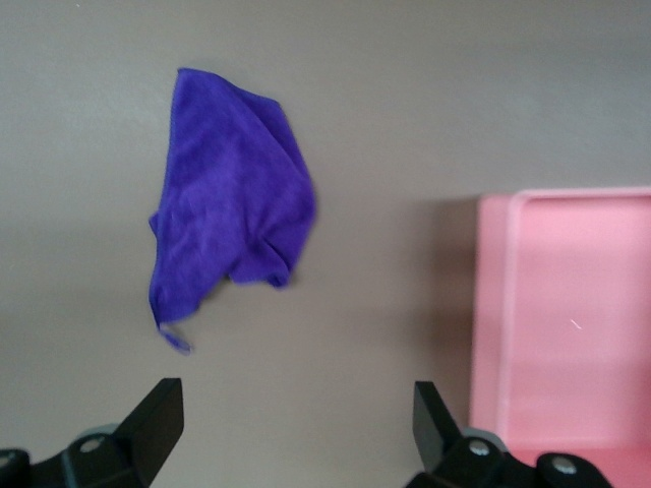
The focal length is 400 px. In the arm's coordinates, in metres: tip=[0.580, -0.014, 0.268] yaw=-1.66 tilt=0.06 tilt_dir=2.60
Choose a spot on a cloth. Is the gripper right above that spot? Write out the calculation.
Cloth: pixel (234, 218)
Where the gripper would land: (321, 258)
Offset right in the picture ≈ -0.086 m
Offset up in the picture ≈ 0.049 m
Picture right, in the arm's axes = (cos(yaw), sin(yaw)) = (cos(-1.66), sin(-1.66)) = (-0.089, -0.996)
Picture up, in the arm's axes = (-sin(yaw), cos(yaw)) = (0.996, -0.089)
Move = offset right × picture right + offset up × picture up = -0.086 × (-0.089, -0.996) + 0.049 × (0.996, -0.089) = (0.056, 0.081) m
Goal = tip + move = (0.580, -0.014) + (0.056, 0.081) = (0.636, 0.067) m
Distance to move = √(0.056² + 0.081²) = 0.098 m
Lined up (within 0.02 m)? 0.098 ≥ 0.02, so no
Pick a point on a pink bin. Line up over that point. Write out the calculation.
Pink bin: pixel (561, 343)
Where the gripper would land: (321, 258)
Offset right in the picture ≈ 0.268 m
Offset up in the picture ≈ -0.099 m
Picture right, in the arm's axes = (cos(yaw), sin(yaw)) = (cos(-1.66), sin(-1.66)) = (-0.089, -0.996)
Picture up, in the arm's axes = (-sin(yaw), cos(yaw)) = (0.996, -0.089)
Move = offset right × picture right + offset up × picture up = 0.268 × (-0.089, -0.996) + (-0.099) × (0.996, -0.089) = (-0.122, -0.258) m
Goal = tip + move = (0.580, -0.014) + (-0.122, -0.258) = (0.458, -0.272) m
Distance to move = √((-0.122)² + (-0.258)²) = 0.285 m
Already lined up (within 0.02 m)? 0.285 ≥ 0.02, so no
